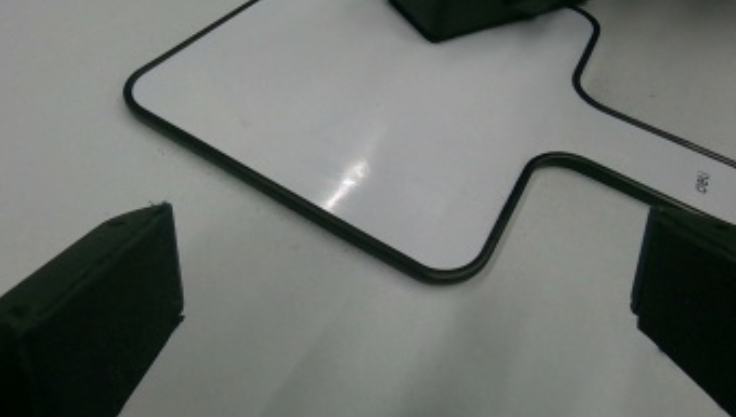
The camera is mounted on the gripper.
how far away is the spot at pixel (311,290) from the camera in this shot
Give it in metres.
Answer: 0.151
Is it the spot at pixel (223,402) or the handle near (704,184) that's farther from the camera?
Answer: handle near (704,184)
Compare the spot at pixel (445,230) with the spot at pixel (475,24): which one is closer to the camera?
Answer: spot at pixel (445,230)
